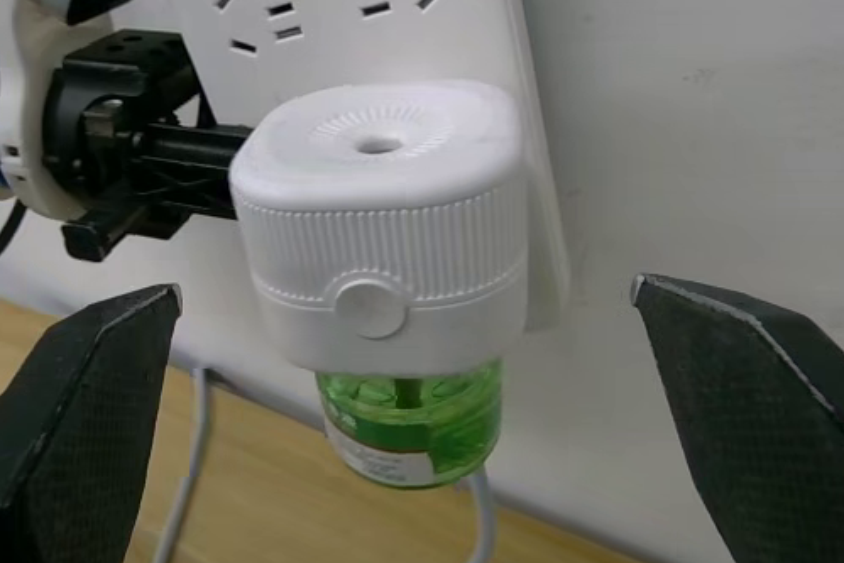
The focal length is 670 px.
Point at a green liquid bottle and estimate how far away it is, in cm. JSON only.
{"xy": [410, 435], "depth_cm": 14.0}
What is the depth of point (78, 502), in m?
0.067
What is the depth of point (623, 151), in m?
0.195
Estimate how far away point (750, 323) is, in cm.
7.7
